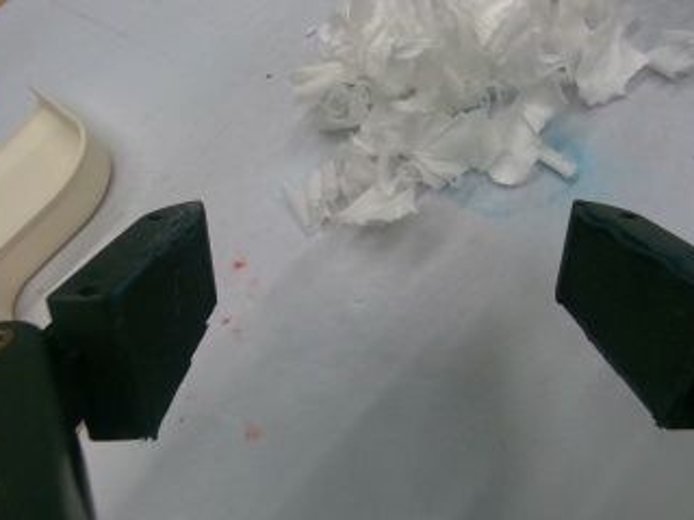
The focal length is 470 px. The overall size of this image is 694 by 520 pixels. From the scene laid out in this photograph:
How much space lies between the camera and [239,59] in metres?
0.227

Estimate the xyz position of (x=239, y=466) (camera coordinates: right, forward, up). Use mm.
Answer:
(-30, 133, -58)

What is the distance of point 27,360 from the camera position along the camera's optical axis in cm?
6.6

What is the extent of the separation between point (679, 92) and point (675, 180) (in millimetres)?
35

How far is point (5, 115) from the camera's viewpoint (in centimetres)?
27.0

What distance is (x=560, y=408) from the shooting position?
115 millimetres

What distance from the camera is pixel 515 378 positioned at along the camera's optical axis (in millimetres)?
122

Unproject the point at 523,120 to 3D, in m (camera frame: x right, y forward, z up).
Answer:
(0.059, 0.155, 0.047)

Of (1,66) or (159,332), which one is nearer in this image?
(159,332)

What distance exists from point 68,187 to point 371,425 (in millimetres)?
151

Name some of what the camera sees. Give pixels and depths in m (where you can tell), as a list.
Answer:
- dustpan (1,217): 0.221 m
- blue stain (541,172): 0.147 m
- shreds (445,87)

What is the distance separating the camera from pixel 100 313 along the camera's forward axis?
70mm

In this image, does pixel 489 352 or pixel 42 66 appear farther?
pixel 42 66

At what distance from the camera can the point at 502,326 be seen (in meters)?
0.129

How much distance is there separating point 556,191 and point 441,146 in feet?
0.137

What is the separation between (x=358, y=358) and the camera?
0.451 ft

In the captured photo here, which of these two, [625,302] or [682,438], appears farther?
[682,438]
